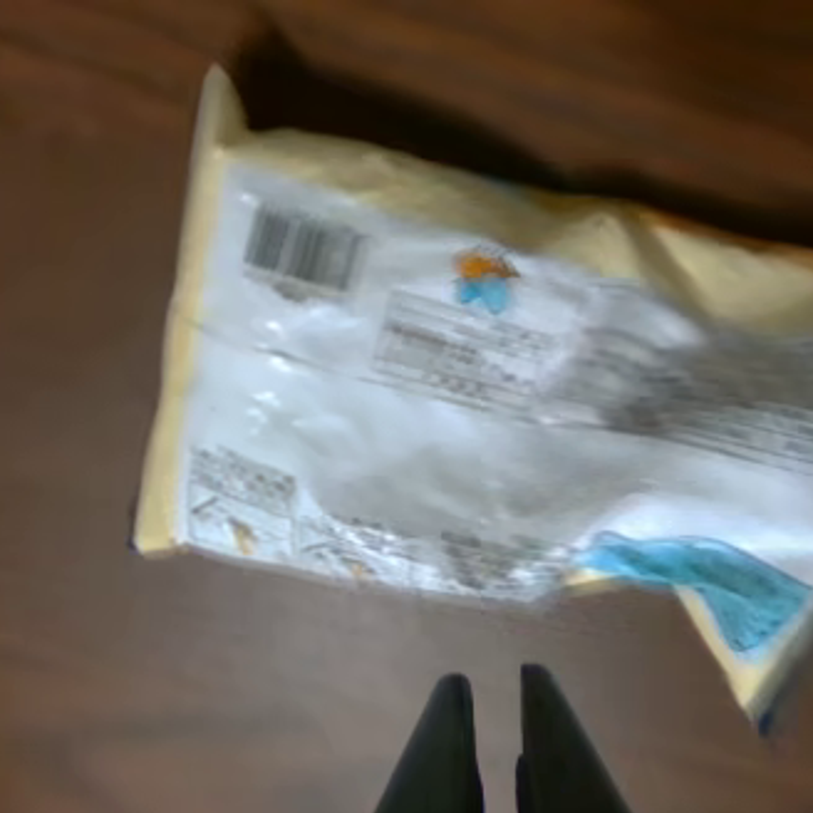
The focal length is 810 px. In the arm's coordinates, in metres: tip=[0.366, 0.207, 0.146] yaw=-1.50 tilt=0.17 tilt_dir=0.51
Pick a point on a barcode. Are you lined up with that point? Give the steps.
Barcode: pixel (301, 249)
Where the gripper would land: (509, 456)
Error right in the image: about -0.052 m
Error up in the image: about 0.051 m
Image right, in the arm's axes = (cos(yaw), sin(yaw)) = (cos(-1.50), sin(-1.50)) = (0.071, -0.997)
Image up, in the arm's axes = (-sin(yaw), cos(yaw)) = (0.997, 0.071)
Move = error right * image right + error up * image up = -0.052 * (0.071, -0.997) + 0.051 * (0.997, 0.071) = (0.047, 0.055) m
Goal = tip + move = (0.366, 0.207) + (0.047, 0.055) = (0.413, 0.262) m
Distance to move = sqrt(0.047^2 + 0.055^2) = 0.072 m
Lined up (within 0.02 m)? 0.072 >= 0.02, so no
